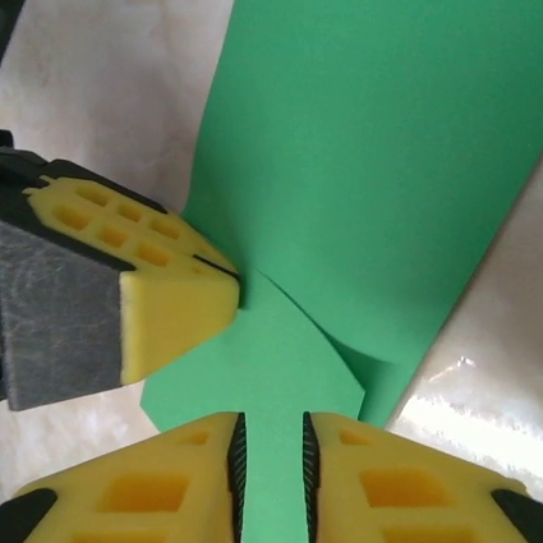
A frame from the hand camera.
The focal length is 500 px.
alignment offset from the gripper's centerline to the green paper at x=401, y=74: right 2.8 centimetres, then up 5.9 centimetres
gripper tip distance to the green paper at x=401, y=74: 8.0 centimetres
